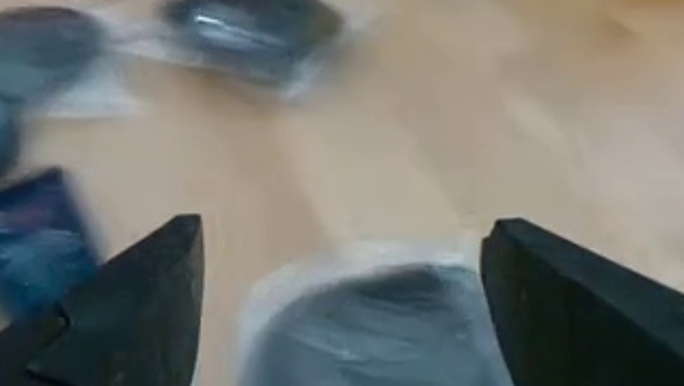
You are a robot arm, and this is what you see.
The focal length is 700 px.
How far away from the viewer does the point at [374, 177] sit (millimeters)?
262 mm.
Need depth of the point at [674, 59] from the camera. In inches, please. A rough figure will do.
13 in.
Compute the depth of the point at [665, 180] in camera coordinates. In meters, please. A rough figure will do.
0.27 m.
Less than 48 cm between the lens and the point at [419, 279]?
Yes.
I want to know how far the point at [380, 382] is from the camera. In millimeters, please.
191 mm.
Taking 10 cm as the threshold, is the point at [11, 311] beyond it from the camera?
Yes.
